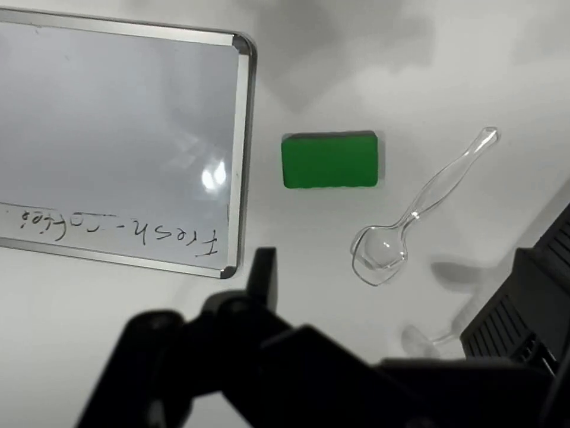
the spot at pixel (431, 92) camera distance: 445 millimeters.
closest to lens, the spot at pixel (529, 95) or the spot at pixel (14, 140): The spot at pixel (529, 95).
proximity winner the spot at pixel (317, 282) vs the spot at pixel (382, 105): The spot at pixel (382, 105).
